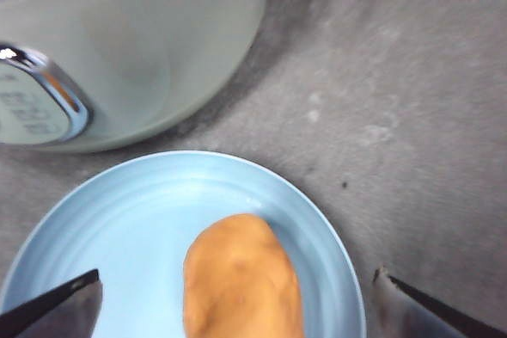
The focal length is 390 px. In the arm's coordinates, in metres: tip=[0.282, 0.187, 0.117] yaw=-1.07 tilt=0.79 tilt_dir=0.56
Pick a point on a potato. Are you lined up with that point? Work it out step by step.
Potato: at (244, 302)
Where the gripper would land if it went straight down: (243, 302)
Gap right in the image ≈ 0.000 m
Gap up in the image ≈ 0.000 m
Image right, in the arm's axes = (cos(yaw), sin(yaw)) = (cos(-1.07), sin(-1.07)) = (0.480, -0.877)
Image up, in the arm's axes = (-sin(yaw), cos(yaw)) = (0.877, 0.480)
Move = gap right × image right + gap up × image up = 0.000 × (0.480, -0.877) + 0.000 × (0.877, 0.480) = (0.000, 0.000) m
Goal = tip + move = (0.282, 0.187) + (0.000, 0.000) = (0.282, 0.187) m
Distance to move = √(0.000² + 0.000²) = 0.000 m
Lined up (within 0.02 m)? 0.000 < 0.02, so yes
